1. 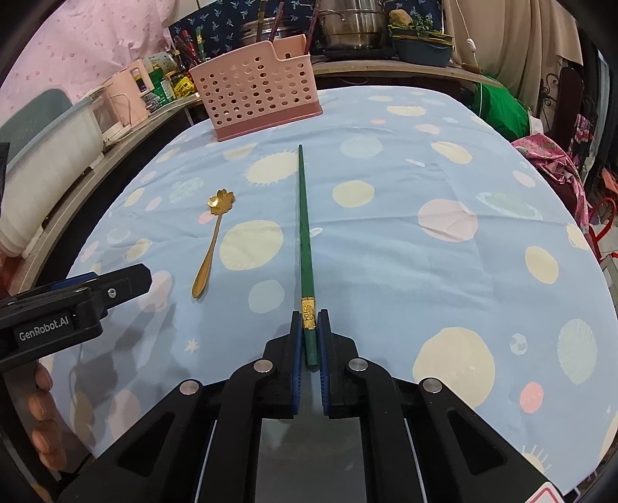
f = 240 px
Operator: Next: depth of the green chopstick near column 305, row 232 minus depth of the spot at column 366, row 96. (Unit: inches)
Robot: Around -8.0 inches, I think.
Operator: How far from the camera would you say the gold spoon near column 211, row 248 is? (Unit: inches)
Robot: I'd estimate 7.3 inches.
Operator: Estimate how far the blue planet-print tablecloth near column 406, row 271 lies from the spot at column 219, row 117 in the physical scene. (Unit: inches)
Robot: Approximately 14.4 inches.
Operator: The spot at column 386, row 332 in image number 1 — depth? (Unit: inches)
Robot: The depth is 4.7 inches.
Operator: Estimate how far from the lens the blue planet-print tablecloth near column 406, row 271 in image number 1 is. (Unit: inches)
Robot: Roughly 5.4 inches.
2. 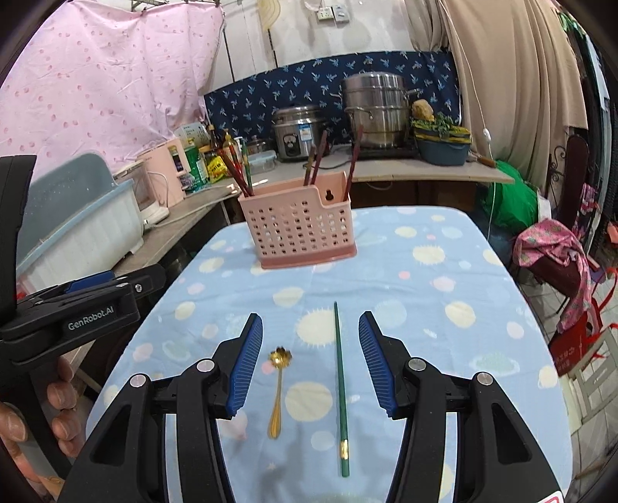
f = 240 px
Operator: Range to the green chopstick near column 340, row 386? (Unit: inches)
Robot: Estimated at 9.4 inches.
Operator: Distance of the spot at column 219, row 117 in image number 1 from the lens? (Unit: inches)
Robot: Close to 12.6 inches.
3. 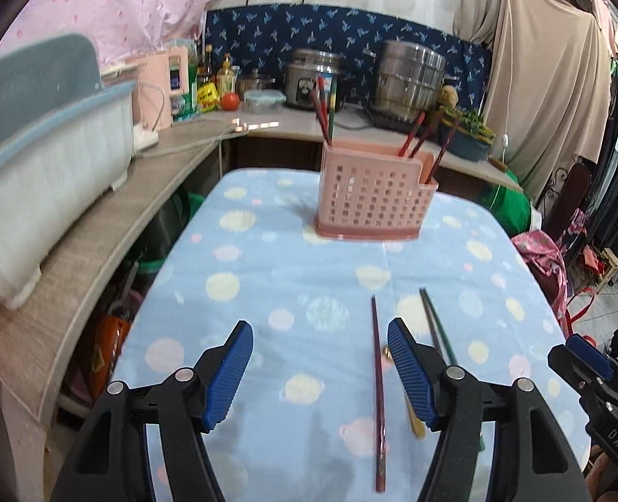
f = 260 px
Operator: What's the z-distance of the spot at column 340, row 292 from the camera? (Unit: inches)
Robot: It's 12.8 inches away.
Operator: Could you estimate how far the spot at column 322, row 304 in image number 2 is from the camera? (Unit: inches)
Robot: Approximately 13.8 inches.
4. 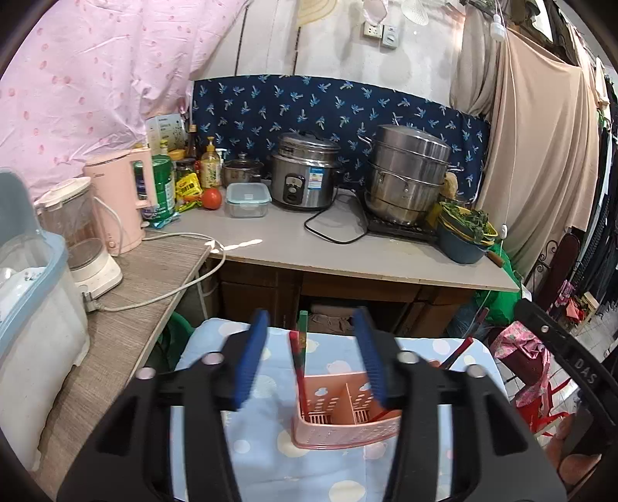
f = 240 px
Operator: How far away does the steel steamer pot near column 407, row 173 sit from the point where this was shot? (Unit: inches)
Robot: Its depth is about 26.5 inches.
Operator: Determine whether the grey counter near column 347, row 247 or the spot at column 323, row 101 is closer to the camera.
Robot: Closer: the grey counter near column 347, row 247
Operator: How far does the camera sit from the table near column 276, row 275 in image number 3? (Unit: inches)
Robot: Maybe 13.3 inches.
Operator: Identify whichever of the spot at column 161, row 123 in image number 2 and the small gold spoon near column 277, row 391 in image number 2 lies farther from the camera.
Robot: That would be the spot at column 161, row 123 in image number 2.
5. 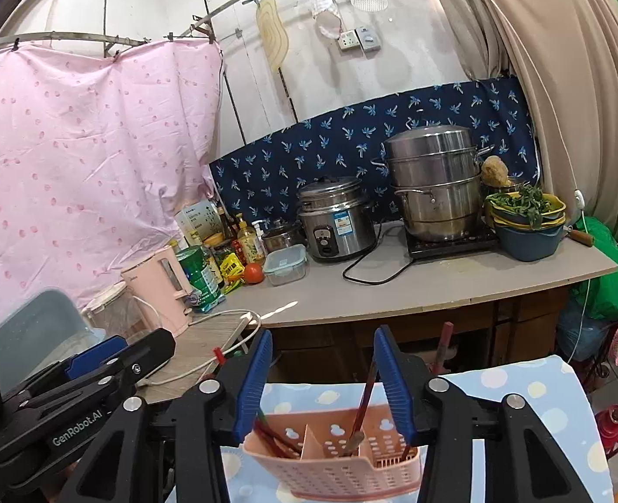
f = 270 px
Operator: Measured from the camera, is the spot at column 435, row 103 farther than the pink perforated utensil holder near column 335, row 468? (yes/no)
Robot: yes
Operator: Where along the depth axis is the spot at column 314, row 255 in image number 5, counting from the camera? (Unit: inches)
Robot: 37.4 inches, roughly.
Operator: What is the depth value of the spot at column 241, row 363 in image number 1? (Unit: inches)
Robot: Roughly 4.8 inches.
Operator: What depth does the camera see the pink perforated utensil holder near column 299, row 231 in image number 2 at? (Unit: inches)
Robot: 16.0 inches from the camera.
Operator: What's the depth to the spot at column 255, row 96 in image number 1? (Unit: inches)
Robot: Maybe 11.7 inches.
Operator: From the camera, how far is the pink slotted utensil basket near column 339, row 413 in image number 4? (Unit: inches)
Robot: 10.4 inches, roughly.
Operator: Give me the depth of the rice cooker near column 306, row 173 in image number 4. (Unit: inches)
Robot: Its depth is about 29.9 inches.
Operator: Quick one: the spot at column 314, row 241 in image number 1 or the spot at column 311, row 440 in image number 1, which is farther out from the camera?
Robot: That's the spot at column 314, row 241 in image number 1.
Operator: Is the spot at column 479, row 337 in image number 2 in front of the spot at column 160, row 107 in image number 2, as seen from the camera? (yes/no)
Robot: yes
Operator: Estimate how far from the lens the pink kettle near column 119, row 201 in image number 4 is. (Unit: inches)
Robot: 16.4 inches, roughly.
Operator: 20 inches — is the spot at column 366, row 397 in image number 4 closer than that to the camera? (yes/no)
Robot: yes
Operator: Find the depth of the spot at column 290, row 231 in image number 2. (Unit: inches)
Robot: Estimated at 16.1 inches.
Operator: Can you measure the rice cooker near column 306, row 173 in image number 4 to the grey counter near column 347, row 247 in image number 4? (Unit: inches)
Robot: I'd say 11.2 inches.
